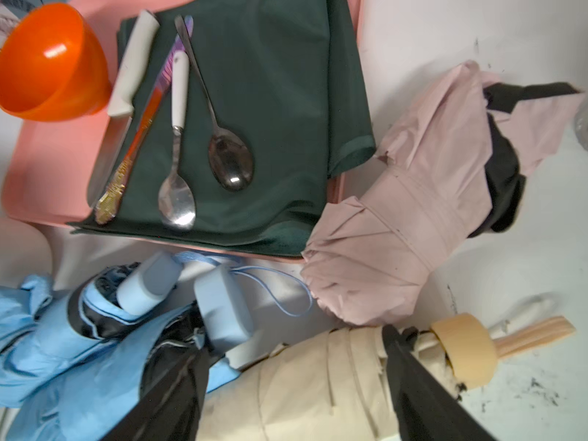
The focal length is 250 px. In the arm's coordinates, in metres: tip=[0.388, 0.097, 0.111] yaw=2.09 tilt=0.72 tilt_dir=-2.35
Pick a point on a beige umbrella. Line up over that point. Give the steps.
Beige umbrella: pixel (304, 382)
Going straight down, the gripper lands at: (317, 328)
Offset right in the image: about -0.006 m
Offset up in the image: about -0.023 m
Image right, in the arm's axes = (cos(yaw), sin(yaw)) = (cos(2.09), sin(2.09)) = (-0.496, 0.868)
Image up, in the arm's axes = (-sin(yaw), cos(yaw)) = (-0.868, -0.496)
Move = offset right * image right + offset up * image up = -0.006 * (-0.496, 0.868) + (-0.023) * (-0.868, -0.496) = (0.023, 0.006) m
New position = tip + move = (0.388, 0.097) + (0.023, 0.006) = (0.411, 0.103) m
Length of the move = sqrt(0.023^2 + 0.006^2) = 0.024 m
Lined up already (within 0.02 m)? 0.024 >= 0.02, so no
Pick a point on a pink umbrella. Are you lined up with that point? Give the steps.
Pink umbrella: pixel (398, 228)
Going straight down, the gripper lands at: (317, 328)
Offset right in the image: about 0.048 m
Offset up in the image: about 0.054 m
Image right, in the arm's axes = (cos(yaw), sin(yaw)) = (cos(2.09), sin(2.09)) = (-0.496, 0.868)
Image up, in the arm's axes = (-sin(yaw), cos(yaw)) = (-0.868, -0.496)
Move = offset right * image right + offset up * image up = 0.048 * (-0.496, 0.868) + 0.054 * (-0.868, -0.496) = (-0.071, 0.015) m
New position = tip + move = (0.388, 0.097) + (-0.071, 0.015) = (0.317, 0.112) m
Length of the move = sqrt((-0.071)^2 + 0.015^2) = 0.073 m
Lined up (within 0.02 m)? 0.073 >= 0.02, so no
